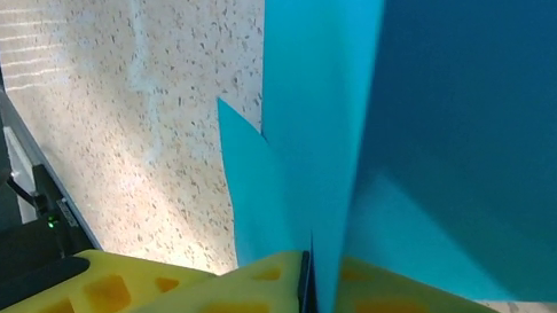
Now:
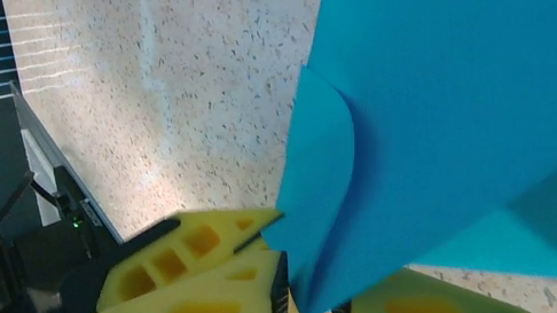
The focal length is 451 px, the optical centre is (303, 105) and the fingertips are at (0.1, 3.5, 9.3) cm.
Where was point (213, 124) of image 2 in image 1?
[183, 121]
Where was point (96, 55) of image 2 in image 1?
[74, 50]
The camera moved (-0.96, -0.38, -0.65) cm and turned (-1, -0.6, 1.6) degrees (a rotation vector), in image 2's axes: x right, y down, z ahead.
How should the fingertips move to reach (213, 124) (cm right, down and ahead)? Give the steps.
Same point in image 1: (183, 121)
Lens distortion: small
Corrected for the turn = (183, 121) rotated by (1, 0.6, -1.6) degrees = (188, 116)
Shift in x = 188 - 213 = -25 px
Pixels from centre = 188 - 303 = -115 px
Depth = (focal length * move right - pixels from centre * move ahead) / shift = (451 * (-0.96) - (-115) * (-0.65)) / (-25) = (-432.96 - 74.75) / (-25) = -507.71 / (-25) = 20.3 cm
Right of the camera = (x - centre x) * depth / focal length = (213 - 303) * 20.3 / 451 = -4.1 cm
Down from the camera = (y - centre y) * depth / focal length = (124 - 105) * 20.3 / 451 = 0.9 cm
Offset = (right, down, depth) - fingertips = (-4.1, 0.9, 20.3) - (0.1, 3.5, 9.3) = (-4.2, -2.6, 11.0) cm
Between the fingers? no
